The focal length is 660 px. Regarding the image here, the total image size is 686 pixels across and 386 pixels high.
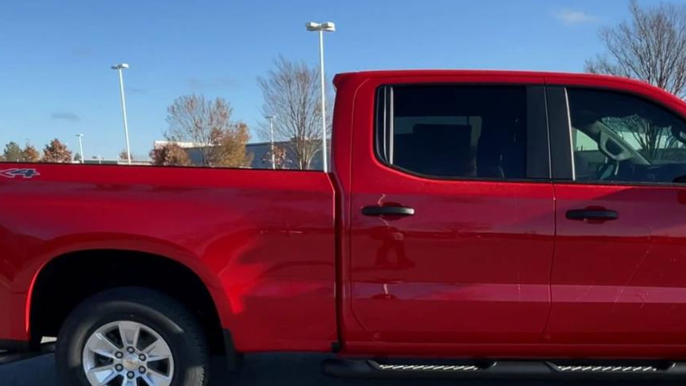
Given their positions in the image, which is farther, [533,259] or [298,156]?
[298,156]

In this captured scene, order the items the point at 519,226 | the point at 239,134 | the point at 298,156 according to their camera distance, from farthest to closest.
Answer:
the point at 239,134 → the point at 298,156 → the point at 519,226

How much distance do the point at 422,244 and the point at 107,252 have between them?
1.76 metres

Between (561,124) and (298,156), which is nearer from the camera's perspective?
(561,124)

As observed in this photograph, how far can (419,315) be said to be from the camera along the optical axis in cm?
356

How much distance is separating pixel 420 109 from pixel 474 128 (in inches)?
12.5

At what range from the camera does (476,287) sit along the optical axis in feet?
11.5

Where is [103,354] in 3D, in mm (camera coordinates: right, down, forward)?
(-1312, 906, 3867)

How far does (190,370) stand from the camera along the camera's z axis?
3.80m

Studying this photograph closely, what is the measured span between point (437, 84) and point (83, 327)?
7.78ft

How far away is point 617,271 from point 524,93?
1115mm

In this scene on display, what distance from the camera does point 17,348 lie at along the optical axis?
3.99m

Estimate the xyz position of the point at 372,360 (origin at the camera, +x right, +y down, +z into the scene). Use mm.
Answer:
(167, 944, 3687)

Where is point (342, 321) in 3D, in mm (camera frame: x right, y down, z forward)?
(1, 712, 3649)

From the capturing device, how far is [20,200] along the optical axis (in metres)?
3.79

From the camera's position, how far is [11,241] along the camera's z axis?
3.82m

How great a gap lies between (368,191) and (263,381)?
1.87 m

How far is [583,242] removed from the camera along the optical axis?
338 centimetres

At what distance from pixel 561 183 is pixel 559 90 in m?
0.55

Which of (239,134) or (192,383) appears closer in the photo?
(192,383)

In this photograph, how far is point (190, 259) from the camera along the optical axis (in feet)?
12.0

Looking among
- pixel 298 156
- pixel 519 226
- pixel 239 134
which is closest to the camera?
pixel 519 226

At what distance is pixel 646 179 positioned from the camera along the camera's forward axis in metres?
3.46
